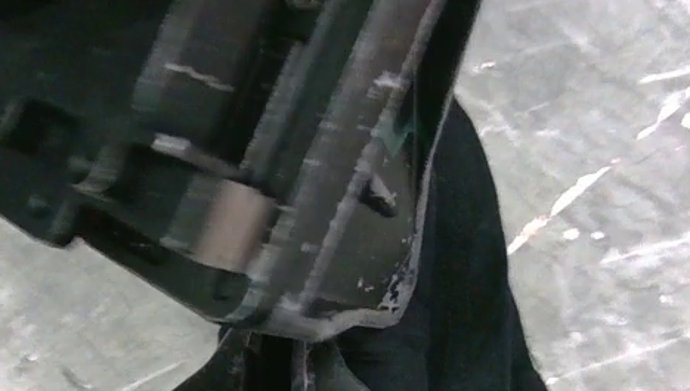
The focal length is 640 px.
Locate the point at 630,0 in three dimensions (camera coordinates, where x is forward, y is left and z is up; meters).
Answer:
(0.225, -0.095, 0.065)

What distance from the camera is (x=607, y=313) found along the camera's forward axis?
0.196 metres

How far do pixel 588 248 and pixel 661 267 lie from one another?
25 mm

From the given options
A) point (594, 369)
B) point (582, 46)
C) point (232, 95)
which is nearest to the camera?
point (232, 95)

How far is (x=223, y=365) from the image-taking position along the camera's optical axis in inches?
4.21

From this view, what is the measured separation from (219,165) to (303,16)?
0.068ft

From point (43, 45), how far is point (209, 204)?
0.097ft

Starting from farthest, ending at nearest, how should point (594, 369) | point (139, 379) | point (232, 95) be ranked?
point (594, 369), point (139, 379), point (232, 95)

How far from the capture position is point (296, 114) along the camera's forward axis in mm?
72

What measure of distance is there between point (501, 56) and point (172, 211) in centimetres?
16.7

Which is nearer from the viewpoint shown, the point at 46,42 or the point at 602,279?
the point at 46,42

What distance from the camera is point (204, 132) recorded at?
6.6cm

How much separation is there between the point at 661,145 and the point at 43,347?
19.7cm

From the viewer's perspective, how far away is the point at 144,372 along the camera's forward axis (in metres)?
0.167

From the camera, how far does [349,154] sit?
74 millimetres

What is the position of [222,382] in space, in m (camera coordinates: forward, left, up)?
(0.098, 0.019, -0.030)

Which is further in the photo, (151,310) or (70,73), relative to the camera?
(151,310)

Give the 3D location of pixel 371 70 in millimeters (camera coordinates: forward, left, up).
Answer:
(73, -3, 14)

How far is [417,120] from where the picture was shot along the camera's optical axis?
0.383 feet

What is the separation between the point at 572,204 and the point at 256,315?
0.504 feet

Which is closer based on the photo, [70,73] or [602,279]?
[70,73]

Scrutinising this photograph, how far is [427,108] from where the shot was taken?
4.58 inches

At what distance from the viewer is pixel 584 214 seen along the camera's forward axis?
0.666 ft
